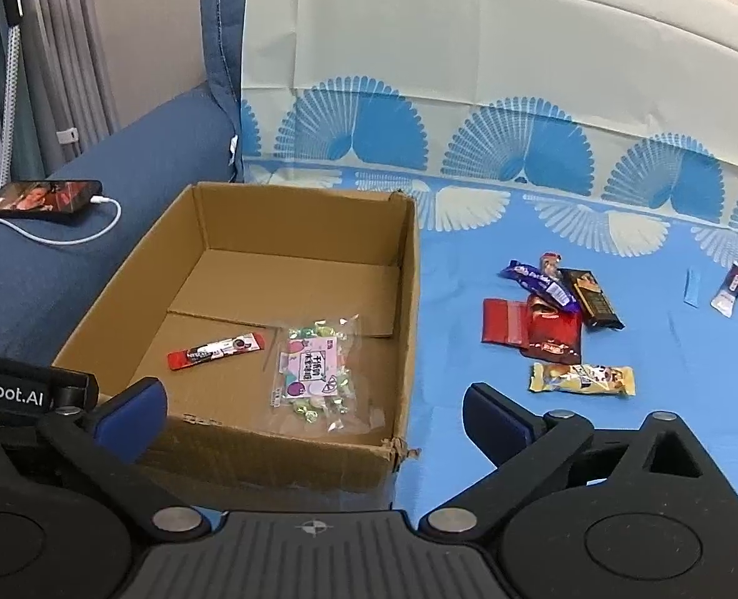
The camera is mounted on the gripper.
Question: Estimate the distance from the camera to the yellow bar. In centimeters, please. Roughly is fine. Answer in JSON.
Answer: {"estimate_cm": 46}

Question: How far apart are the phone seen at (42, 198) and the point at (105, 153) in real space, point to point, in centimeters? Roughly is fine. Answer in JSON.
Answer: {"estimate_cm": 16}

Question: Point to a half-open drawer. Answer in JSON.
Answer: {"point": null}

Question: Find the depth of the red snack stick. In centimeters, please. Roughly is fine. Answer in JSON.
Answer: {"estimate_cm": 47}

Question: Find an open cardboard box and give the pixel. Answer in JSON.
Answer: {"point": [411, 306]}

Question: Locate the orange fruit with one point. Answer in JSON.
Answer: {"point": null}

